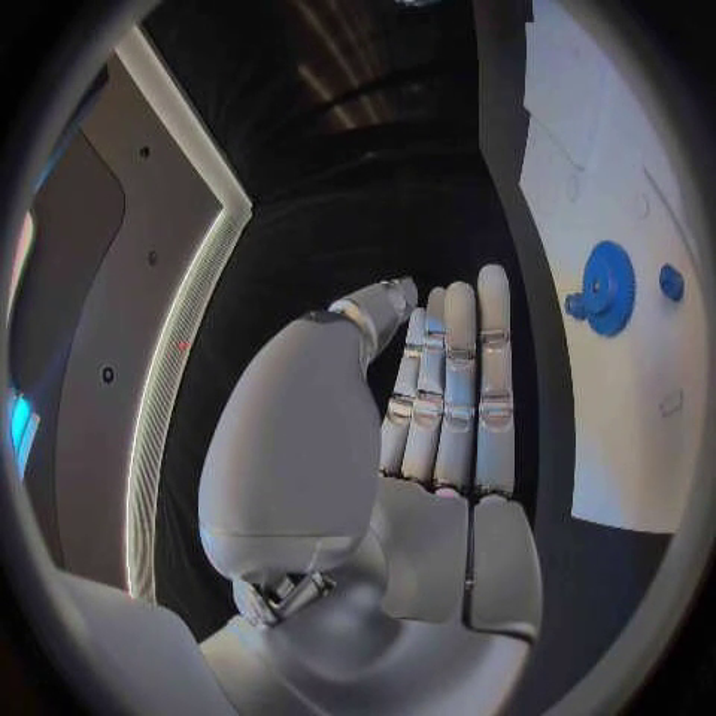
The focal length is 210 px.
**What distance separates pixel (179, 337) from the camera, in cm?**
Depth: 92.0 cm.

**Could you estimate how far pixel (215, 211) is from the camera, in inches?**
I'd say 40.3 in.

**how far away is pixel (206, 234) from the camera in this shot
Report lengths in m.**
Somewhere near 1.008 m.

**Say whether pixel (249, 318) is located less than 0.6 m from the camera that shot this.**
No.

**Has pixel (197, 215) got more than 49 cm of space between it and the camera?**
Yes.

